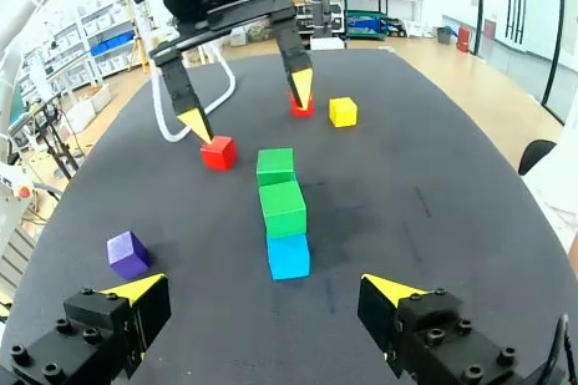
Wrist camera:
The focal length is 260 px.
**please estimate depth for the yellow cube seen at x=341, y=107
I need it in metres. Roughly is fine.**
It's roughly 0.33 metres from the lens.

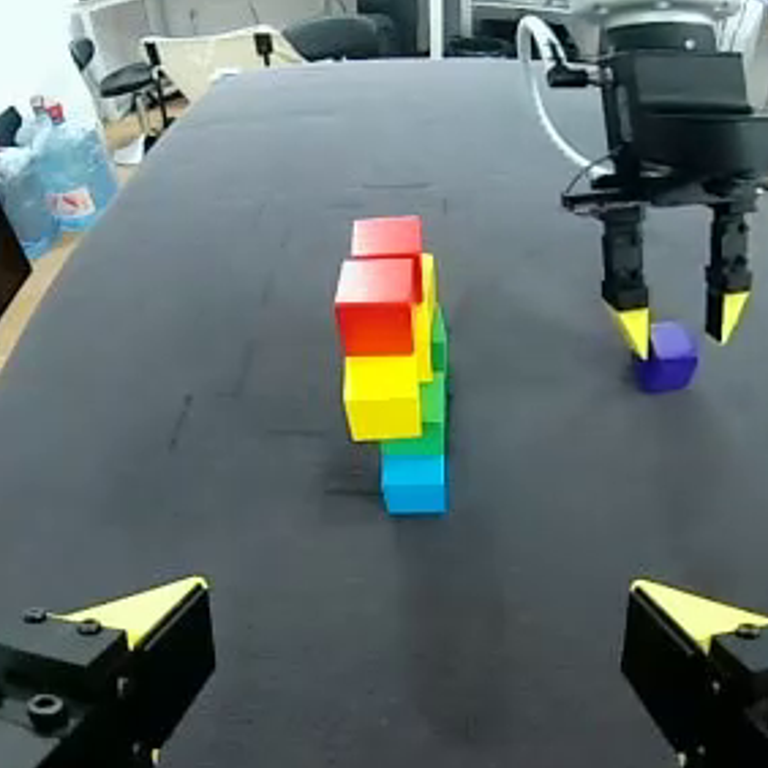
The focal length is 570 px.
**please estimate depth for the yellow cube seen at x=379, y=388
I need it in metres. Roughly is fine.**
It's roughly 0.23 metres from the lens.

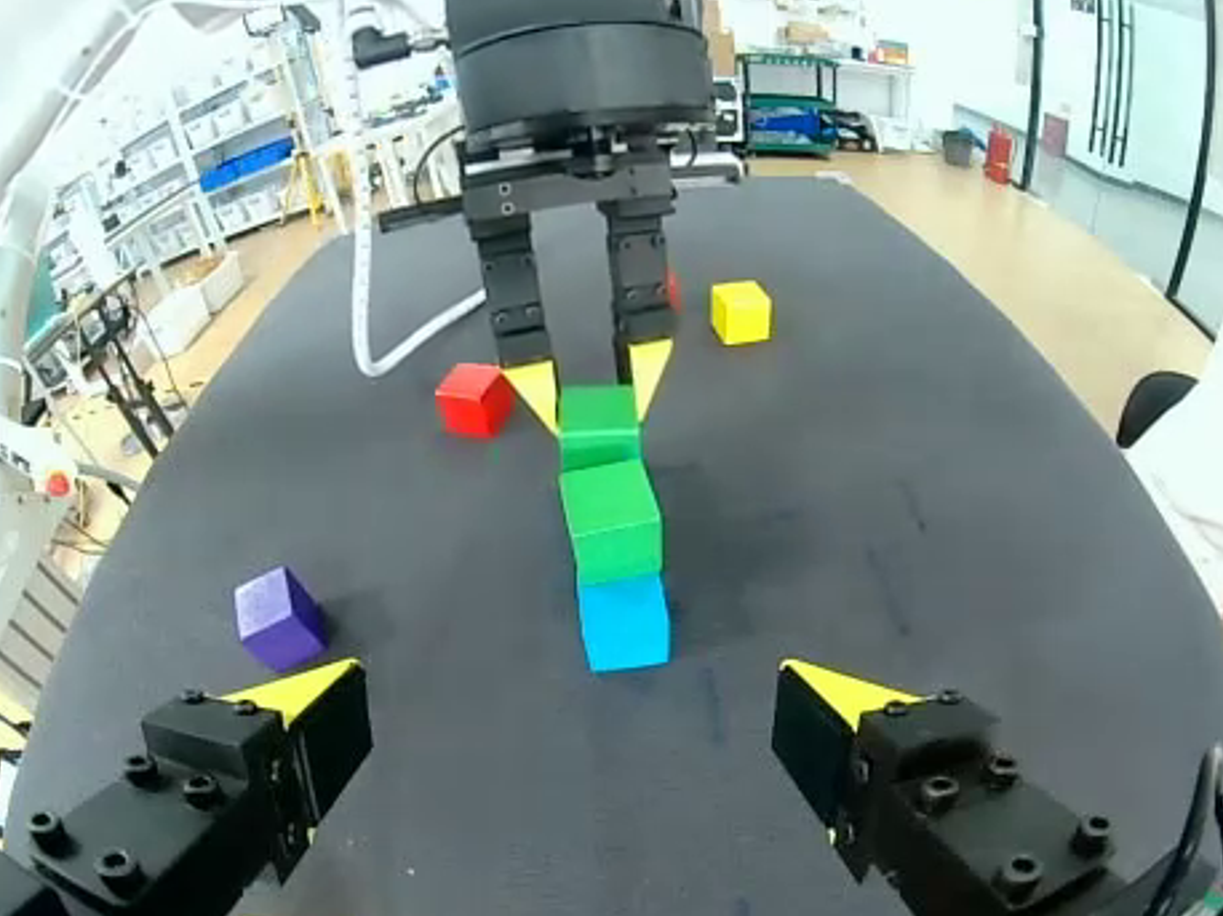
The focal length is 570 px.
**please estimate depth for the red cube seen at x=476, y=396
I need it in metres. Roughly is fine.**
It's roughly 0.29 metres from the lens.

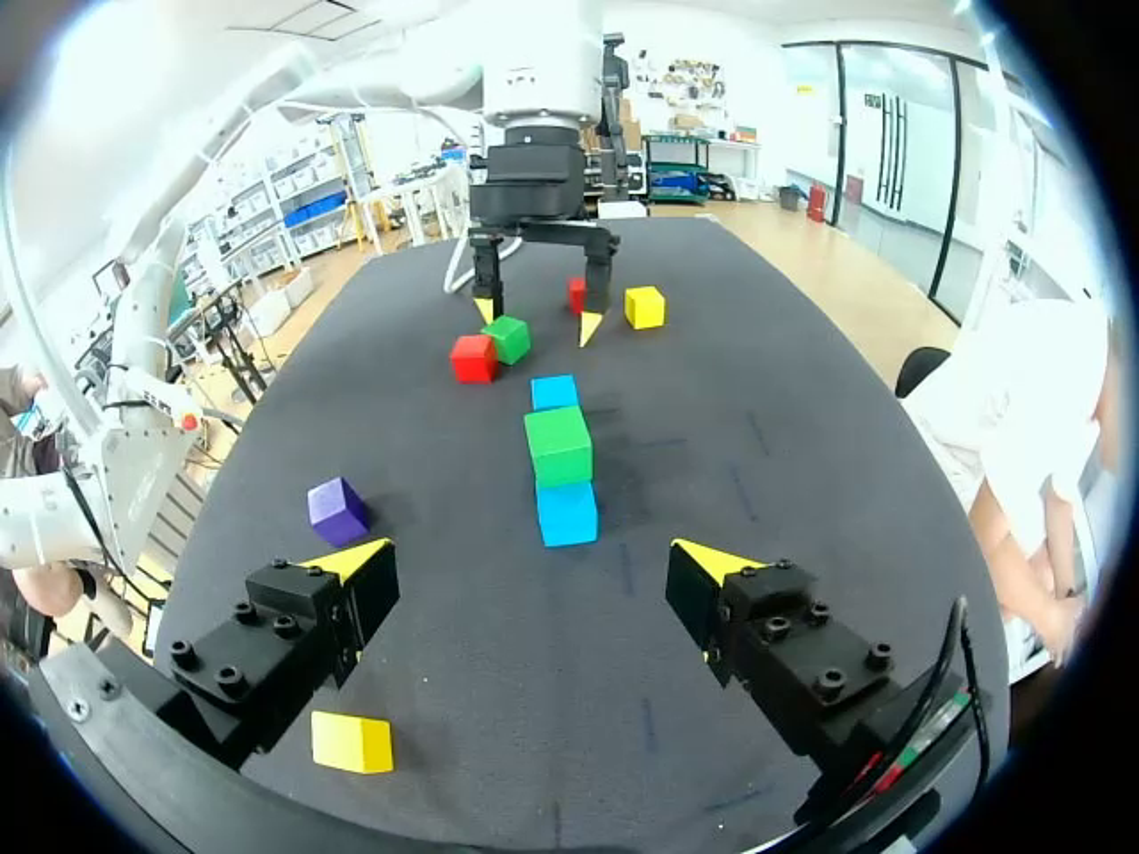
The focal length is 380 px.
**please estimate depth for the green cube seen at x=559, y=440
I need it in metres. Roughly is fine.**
It's roughly 0.18 metres from the lens.

